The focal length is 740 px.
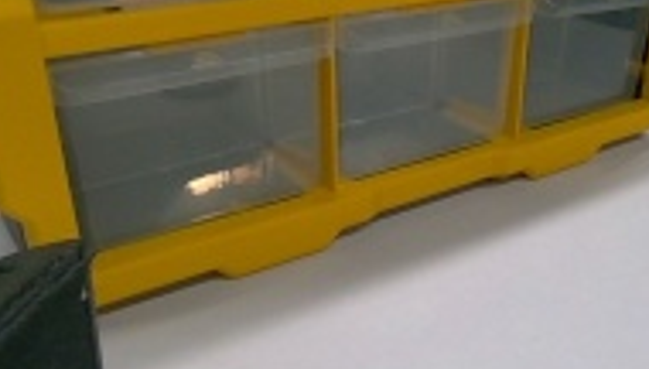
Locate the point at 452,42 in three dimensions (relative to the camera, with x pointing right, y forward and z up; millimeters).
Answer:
(64, 366, 70)

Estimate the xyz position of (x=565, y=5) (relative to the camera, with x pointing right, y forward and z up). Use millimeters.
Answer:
(128, 391, 95)

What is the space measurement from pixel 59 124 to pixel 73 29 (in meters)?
0.035

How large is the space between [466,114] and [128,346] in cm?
20.9

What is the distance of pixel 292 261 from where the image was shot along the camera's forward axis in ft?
1.131

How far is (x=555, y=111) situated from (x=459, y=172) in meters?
0.084

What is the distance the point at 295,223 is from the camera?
336mm

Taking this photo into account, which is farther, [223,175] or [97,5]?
[223,175]

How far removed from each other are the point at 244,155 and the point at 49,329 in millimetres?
246

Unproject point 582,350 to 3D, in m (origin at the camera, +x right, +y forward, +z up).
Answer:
(0.101, 0.281, -0.065)

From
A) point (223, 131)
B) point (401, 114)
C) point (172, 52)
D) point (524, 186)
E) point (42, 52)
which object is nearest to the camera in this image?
point (42, 52)

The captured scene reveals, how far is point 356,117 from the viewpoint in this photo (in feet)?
1.154

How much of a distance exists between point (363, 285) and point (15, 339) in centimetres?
25.8

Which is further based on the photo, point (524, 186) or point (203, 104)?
point (524, 186)

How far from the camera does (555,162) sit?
42.4cm

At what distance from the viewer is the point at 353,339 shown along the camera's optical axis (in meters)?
0.290

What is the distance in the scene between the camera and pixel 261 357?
281 millimetres

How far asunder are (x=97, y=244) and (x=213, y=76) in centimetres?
8.3

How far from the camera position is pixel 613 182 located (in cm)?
41.8

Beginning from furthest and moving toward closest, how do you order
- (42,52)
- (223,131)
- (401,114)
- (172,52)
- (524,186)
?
(524,186), (401,114), (223,131), (172,52), (42,52)

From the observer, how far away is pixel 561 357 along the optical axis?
27.7 cm

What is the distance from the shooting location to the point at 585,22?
417 millimetres

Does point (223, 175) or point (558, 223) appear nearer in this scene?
point (223, 175)
